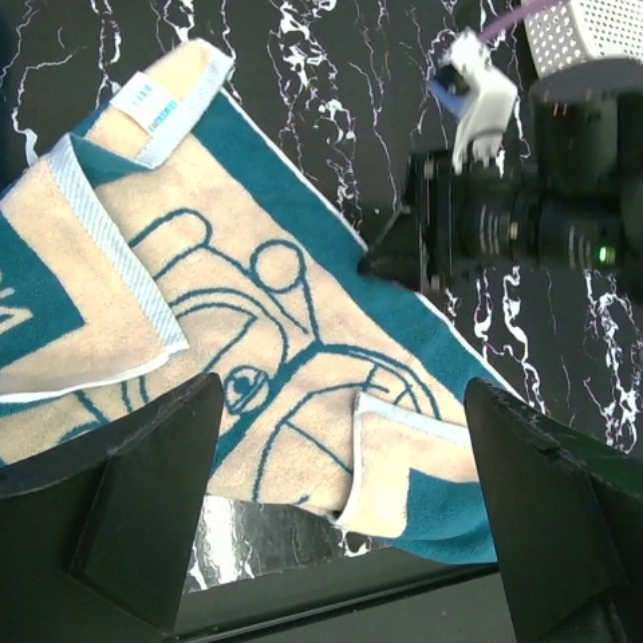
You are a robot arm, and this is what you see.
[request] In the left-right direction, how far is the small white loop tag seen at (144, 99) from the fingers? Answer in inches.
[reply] Left: 6.0 inches.
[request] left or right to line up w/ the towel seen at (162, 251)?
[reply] Left.
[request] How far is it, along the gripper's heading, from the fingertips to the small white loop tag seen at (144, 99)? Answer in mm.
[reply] 293 millimetres.
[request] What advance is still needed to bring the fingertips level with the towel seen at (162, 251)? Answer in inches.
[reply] 8.2 inches.
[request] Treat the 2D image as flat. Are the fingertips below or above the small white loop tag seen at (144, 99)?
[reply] Below.
